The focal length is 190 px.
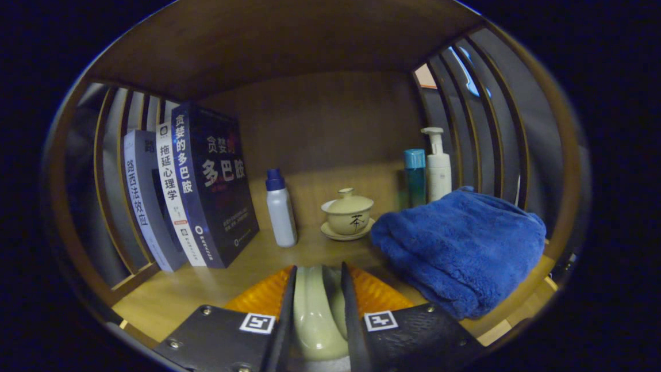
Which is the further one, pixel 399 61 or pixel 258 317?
pixel 399 61

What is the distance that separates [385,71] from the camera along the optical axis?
1.120 ft

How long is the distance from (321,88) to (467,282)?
411mm

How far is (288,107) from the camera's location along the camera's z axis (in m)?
0.338

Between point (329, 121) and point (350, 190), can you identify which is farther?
point (329, 121)

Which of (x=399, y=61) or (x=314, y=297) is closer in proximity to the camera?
(x=314, y=297)

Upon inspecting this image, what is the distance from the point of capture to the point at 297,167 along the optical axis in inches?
14.07

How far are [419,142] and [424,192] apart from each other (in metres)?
0.144

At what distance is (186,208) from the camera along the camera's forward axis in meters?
0.192

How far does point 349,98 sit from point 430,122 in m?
0.180

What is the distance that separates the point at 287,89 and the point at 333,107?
0.342ft

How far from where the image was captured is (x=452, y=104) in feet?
0.855

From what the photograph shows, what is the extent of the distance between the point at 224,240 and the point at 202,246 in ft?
0.120

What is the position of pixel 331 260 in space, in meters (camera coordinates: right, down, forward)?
(0.003, 0.109, 0.223)

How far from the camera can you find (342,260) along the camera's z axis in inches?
8.68

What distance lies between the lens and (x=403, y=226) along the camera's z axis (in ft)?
0.563

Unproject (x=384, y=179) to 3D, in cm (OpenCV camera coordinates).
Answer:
(11.1, -1.6, 37.8)

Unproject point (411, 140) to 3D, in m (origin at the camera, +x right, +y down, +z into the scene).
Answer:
(0.176, -0.114, 0.372)

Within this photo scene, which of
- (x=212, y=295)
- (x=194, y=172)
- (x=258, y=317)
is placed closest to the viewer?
(x=258, y=317)

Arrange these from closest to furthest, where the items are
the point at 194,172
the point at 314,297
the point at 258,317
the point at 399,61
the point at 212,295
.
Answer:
the point at 258,317 → the point at 314,297 → the point at 212,295 → the point at 194,172 → the point at 399,61

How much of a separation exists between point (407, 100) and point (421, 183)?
0.736 feet

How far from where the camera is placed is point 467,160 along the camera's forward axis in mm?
260

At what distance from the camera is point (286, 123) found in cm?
34.3
